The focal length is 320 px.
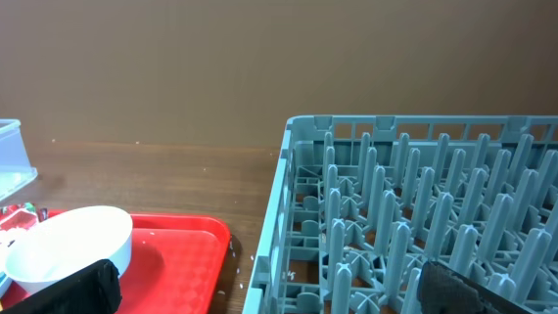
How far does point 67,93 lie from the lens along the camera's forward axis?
2.168ft

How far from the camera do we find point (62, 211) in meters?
0.450

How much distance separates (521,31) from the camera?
0.497 m

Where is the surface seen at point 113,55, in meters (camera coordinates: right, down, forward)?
(-0.325, -0.199, 0.608)

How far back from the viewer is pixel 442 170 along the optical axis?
1.516 ft

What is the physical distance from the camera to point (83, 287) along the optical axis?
0.075m

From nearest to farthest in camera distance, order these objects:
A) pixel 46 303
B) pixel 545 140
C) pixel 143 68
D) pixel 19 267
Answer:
pixel 46 303 < pixel 19 267 < pixel 545 140 < pixel 143 68

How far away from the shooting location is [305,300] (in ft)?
0.909

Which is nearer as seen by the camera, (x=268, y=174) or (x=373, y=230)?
(x=373, y=230)

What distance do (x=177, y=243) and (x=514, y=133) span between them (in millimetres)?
506

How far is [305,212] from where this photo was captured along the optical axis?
0.416 meters

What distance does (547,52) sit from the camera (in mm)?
505

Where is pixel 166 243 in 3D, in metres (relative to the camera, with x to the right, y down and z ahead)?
(-0.139, 0.107, 0.388)

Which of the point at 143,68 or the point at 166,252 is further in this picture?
the point at 143,68

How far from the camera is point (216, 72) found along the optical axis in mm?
594

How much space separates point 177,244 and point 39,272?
14.4cm

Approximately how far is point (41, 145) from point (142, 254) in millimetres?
524

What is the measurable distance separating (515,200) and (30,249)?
53.3 cm

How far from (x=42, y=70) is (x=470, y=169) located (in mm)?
817

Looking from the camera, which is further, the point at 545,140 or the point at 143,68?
the point at 143,68

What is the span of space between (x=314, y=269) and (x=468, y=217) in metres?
0.186

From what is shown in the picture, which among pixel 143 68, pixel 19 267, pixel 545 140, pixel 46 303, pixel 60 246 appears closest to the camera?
pixel 46 303

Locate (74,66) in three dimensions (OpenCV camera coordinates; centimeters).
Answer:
(-41.6, -18.6, 63.0)
